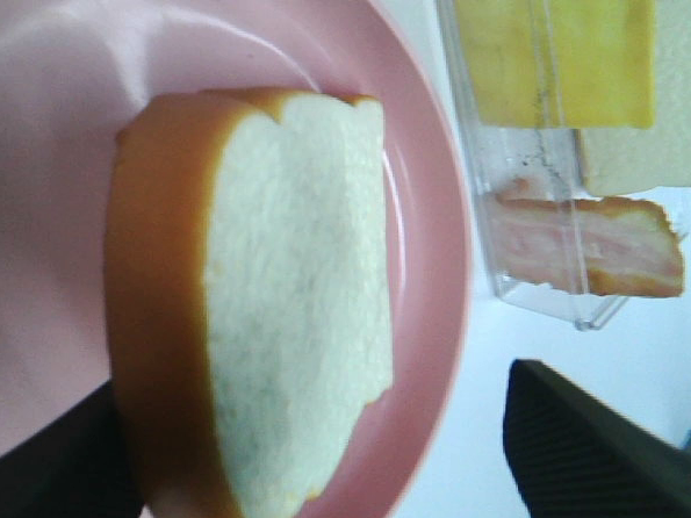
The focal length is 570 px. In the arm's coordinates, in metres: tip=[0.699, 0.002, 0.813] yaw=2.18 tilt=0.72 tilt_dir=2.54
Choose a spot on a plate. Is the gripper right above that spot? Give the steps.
Plate: at (55, 72)
Spot straight below the gripper: (167, 328)
Gap right in the picture ≈ -0.030 m
Gap up in the picture ≈ 0.074 m
Picture right, in the arm's axes = (cos(yaw), sin(yaw)) = (cos(2.18), sin(2.18)) = (-0.572, 0.820)
Picture up, in the arm's axes = (-sin(yaw), cos(yaw)) = (-0.820, -0.572)
Move = gap right × picture right + gap up × picture up = -0.030 × (-0.572, 0.820) + 0.074 × (-0.820, -0.572) = (-0.044, -0.067) m
New position = tip + move = (0.699, 0.002) + (-0.044, -0.067) = (0.655, -0.065) m
Distance to move = √((-0.044)² + (-0.067)²) = 0.080 m
Lined up (within 0.02 m)? 0.080 ≥ 0.02, so no
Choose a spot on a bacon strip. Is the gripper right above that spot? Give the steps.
Bacon strip: at (633, 258)
Spot straight below the gripper: (167, 328)
Gap right in the picture ≈ 0.167 m
Gap up in the picture ≈ 0.018 m
Picture right, in the arm's axes = (cos(yaw), sin(yaw)) = (cos(2.18), sin(2.18)) = (-0.572, 0.820)
Picture up, in the arm's axes = (-sin(yaw), cos(yaw)) = (-0.820, -0.572)
Move = gap right × picture right + gap up × picture up = 0.167 × (-0.572, 0.820) + 0.018 × (-0.820, -0.572) = (-0.110, 0.127) m
New position = tip + move = (0.699, 0.002) + (-0.110, 0.127) = (0.589, 0.129) m
Distance to move = √((-0.110)² + 0.127²) = 0.168 m
Lined up (within 0.02 m)? 0.168 ≥ 0.02, so no
